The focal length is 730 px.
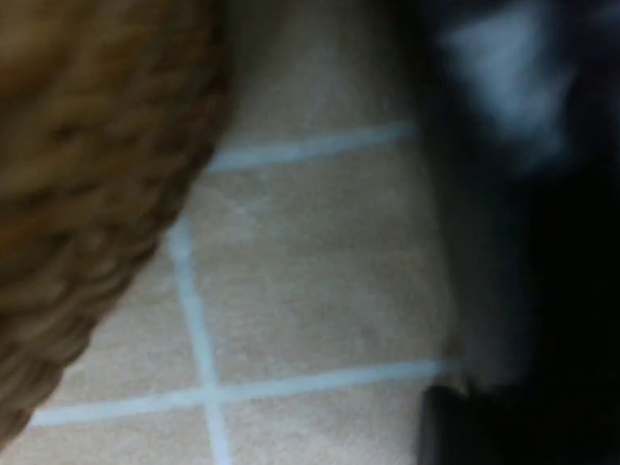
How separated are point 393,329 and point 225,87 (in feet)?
0.152

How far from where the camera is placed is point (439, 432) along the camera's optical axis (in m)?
0.096

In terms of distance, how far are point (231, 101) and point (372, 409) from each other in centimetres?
5.5

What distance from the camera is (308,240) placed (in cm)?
11.4

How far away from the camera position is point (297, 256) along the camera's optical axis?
0.377 feet

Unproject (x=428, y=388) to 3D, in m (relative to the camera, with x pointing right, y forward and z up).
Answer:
(0.019, 0.117, -0.025)

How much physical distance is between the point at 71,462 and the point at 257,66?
7.4cm

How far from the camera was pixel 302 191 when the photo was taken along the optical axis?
113 millimetres

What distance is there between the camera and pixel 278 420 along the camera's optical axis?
0.395 feet

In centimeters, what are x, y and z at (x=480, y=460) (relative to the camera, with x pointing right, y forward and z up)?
(2.0, 8.8, -2.7)

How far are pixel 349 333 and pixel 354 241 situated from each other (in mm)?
15

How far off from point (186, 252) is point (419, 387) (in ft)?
0.144

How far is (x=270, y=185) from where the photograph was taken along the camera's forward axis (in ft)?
0.373

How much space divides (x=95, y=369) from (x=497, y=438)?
0.065 metres

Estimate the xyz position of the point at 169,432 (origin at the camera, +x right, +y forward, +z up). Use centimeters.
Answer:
(-2.4, 12.2, -3.4)

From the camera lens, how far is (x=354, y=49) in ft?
0.361

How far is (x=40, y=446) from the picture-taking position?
123mm

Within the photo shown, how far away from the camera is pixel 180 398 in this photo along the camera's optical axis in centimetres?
12.0
